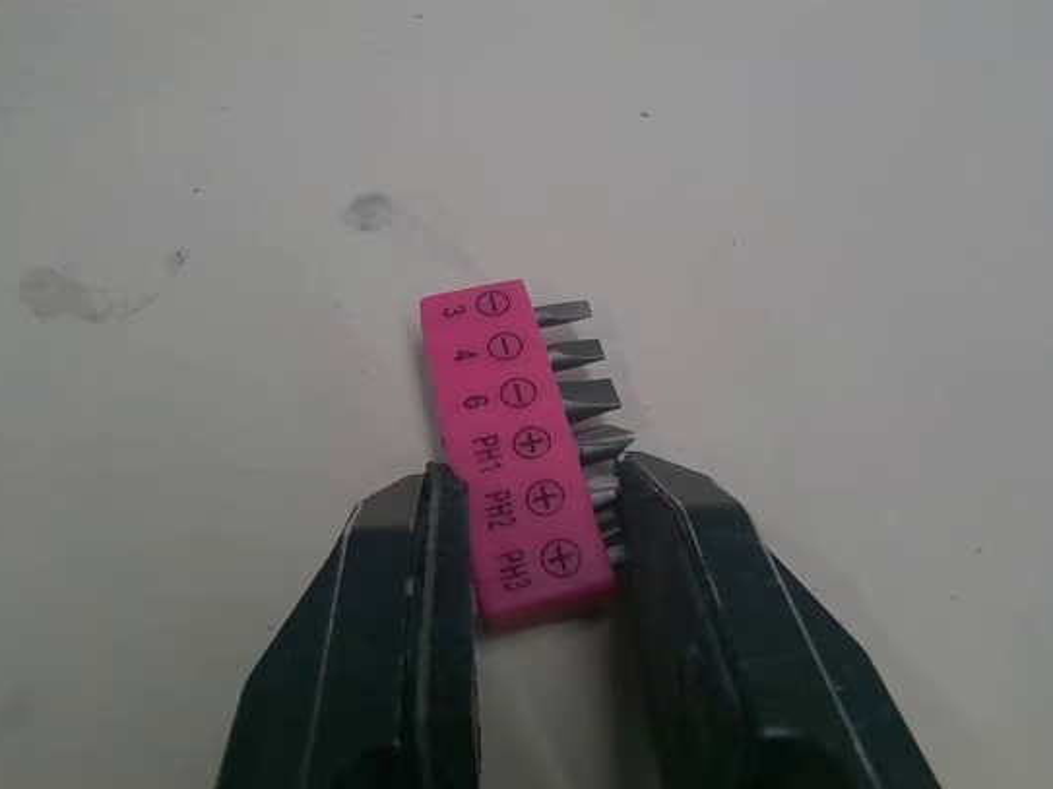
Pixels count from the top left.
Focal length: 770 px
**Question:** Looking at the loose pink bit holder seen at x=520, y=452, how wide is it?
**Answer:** 0.016 m

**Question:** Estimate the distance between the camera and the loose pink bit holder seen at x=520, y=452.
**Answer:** 0.096 m

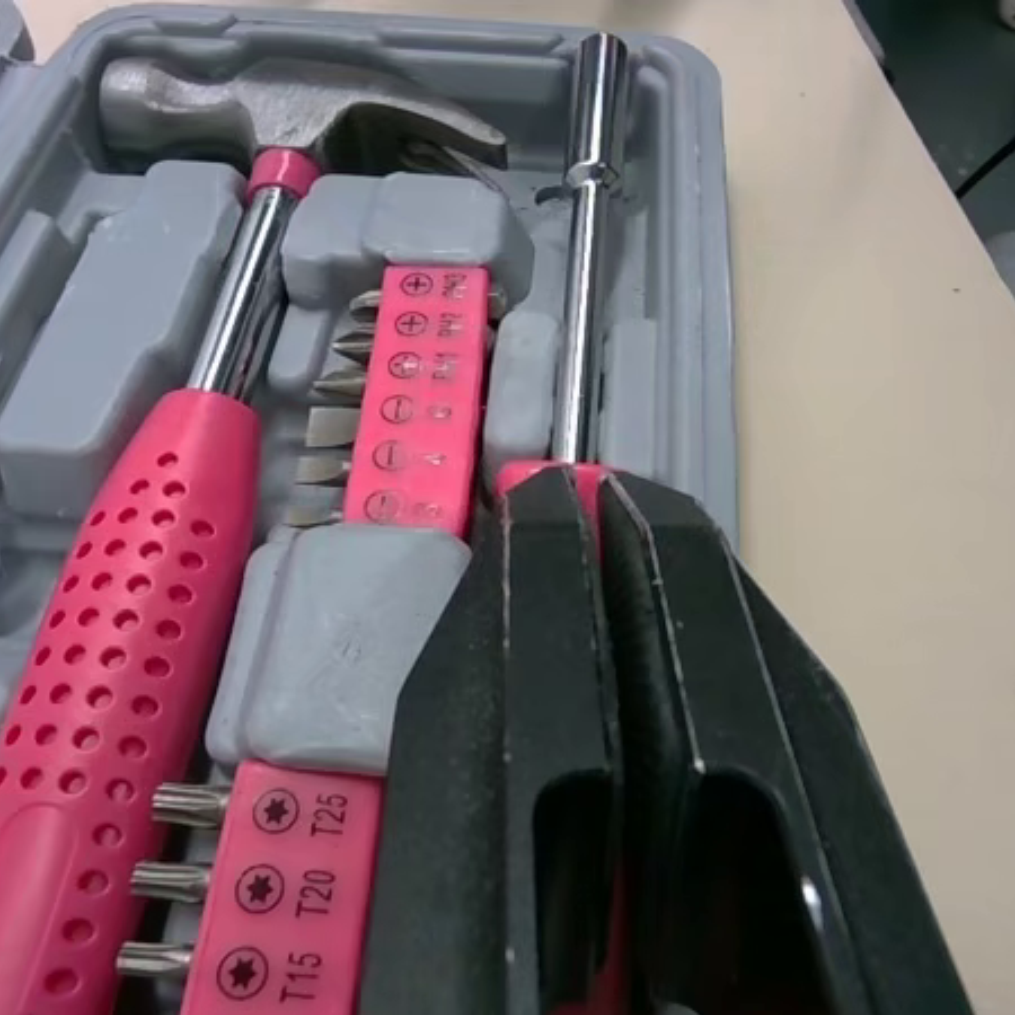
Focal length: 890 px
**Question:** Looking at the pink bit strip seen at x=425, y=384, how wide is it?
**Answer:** 0.016 m

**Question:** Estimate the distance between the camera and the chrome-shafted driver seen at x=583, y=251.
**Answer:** 0.132 m

